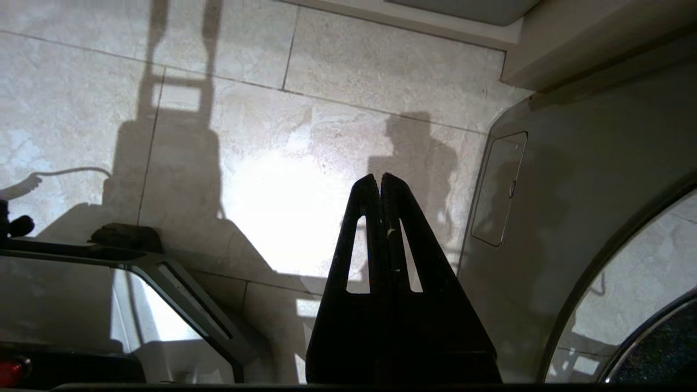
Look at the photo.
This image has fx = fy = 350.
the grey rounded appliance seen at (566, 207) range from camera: 35.9 cm
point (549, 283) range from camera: 35.7 cm
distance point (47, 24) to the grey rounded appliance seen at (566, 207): 80.5 cm
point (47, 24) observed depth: 57.8 cm
